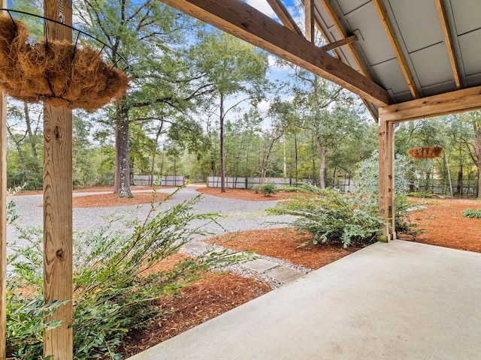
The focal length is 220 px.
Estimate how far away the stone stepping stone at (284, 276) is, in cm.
205.3
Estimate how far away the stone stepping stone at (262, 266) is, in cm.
226.4
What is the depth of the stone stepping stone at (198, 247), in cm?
293.9
